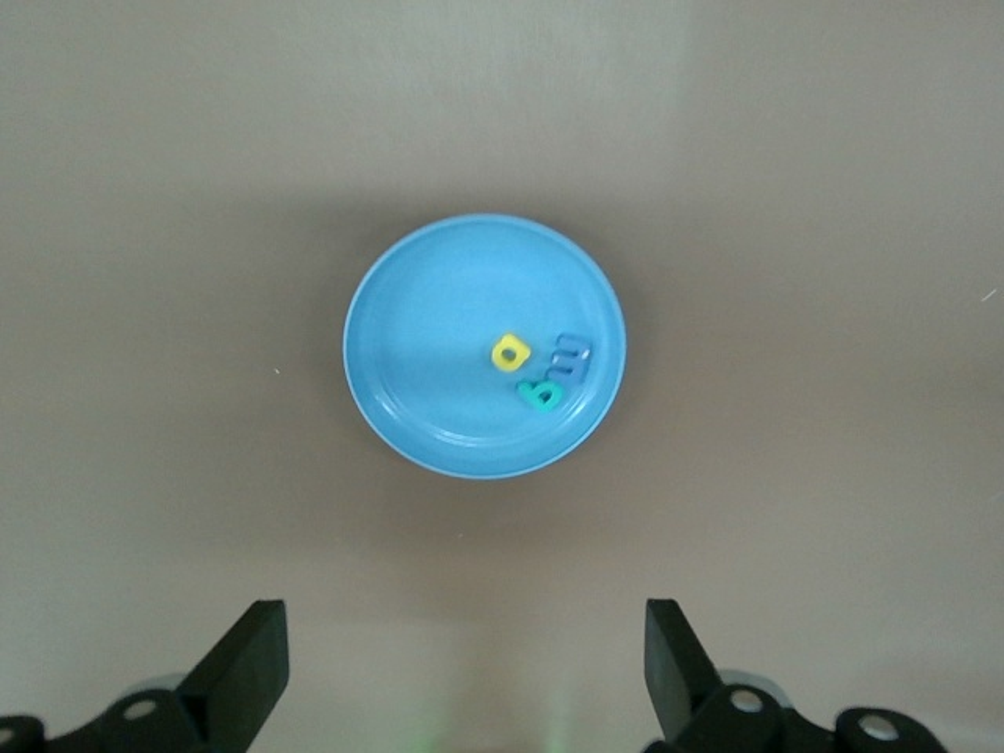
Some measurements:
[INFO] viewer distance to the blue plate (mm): 425
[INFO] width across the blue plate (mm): 196
